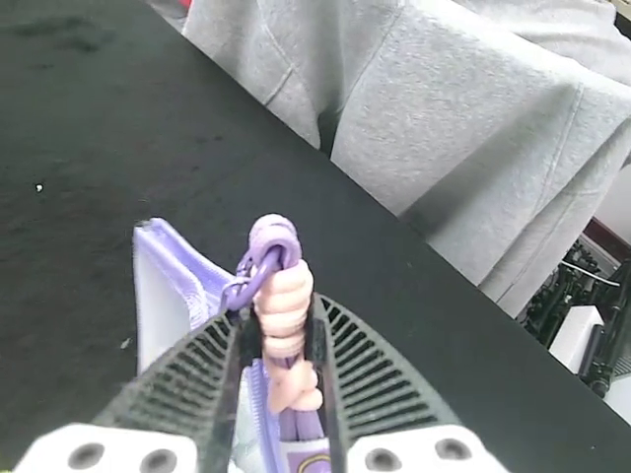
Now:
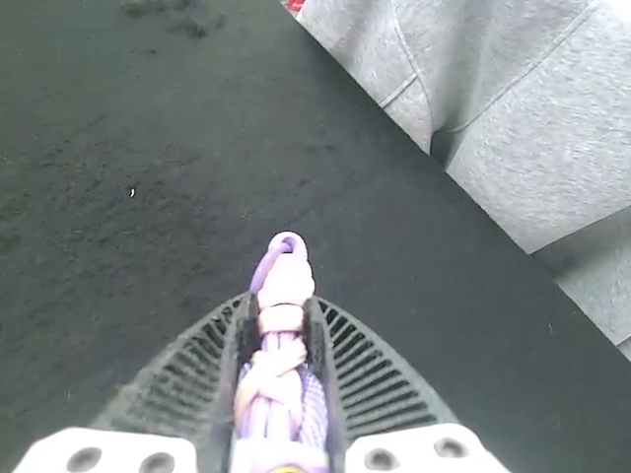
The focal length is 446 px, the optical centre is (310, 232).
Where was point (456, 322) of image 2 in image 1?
[340, 269]
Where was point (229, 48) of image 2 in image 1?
[119, 59]
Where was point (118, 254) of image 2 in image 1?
[28, 242]
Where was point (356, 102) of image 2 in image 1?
[241, 99]
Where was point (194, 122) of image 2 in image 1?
[91, 124]
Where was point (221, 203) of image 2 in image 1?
[123, 191]
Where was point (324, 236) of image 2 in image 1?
[221, 211]
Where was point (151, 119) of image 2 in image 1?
[49, 124]
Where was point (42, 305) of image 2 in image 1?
out of view
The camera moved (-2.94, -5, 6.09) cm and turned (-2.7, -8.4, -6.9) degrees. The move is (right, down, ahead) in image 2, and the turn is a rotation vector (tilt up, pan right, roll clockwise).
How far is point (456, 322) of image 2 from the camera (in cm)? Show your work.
Match in image 1: (340, 269)
Lens distortion: small
Without the rotation = (340, 269) rotated by (2.7, 8.4, 6.9) degrees = (403, 256)
Disparity in y = 256 - 322 = -66 px
Pixels from centre = 256 - 232 = 24 px
Depth = (focal length * move down - pixels from centre * move ahead) / disparity = (446 * (-5) - 24 * 6.09) / (-66) = (-2230 - 146.16) / (-66) = -2376.16 / (-66) = 36.0 cm
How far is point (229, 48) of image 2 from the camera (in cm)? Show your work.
Match in image 1: (119, 59)
Lens distortion: small
Without the rotation = (119, 59) rotated by (2.7, 8.4, 6.9) degrees = (212, 26)
Disparity in y = 26 - 48 = -22 px
Pixels from centre = 26 - 232 = -206 px
Depth = (focal length * move down - pixels from centre * move ahead) / disparity = (446 * (-5) - (-206) * 6.09) / (-22) = (-2230 - (-1254.54)) / (-22) = -975.46 / (-22) = 44.3 cm
